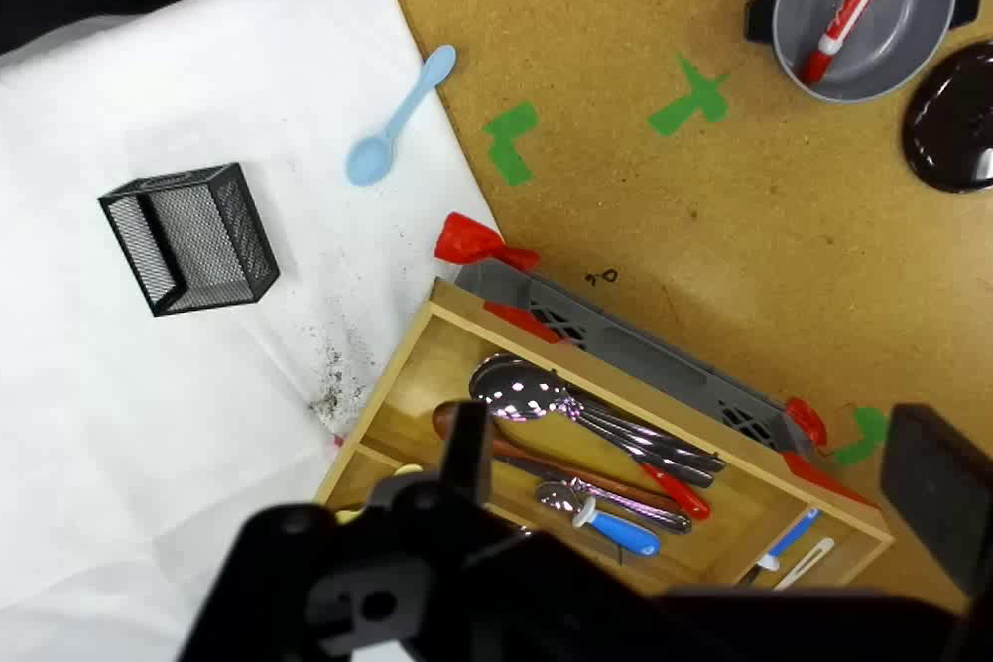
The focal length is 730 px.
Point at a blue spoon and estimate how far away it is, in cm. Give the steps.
Pixel: (395, 123)
Opposite edges: (351, 183), (455, 58)
Apparent span = √((455 - 351)² + (183 - 58)²) = 163 px
Real span ≈ 14.6 cm
Distance = focal length × real span / apparent span = 730 × 14.6 / 163 = 65.4 cm
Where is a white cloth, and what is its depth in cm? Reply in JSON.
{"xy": [41, 377], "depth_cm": 75.8}
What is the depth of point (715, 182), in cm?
64.3
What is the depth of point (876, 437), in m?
0.76
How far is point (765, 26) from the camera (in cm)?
55.5
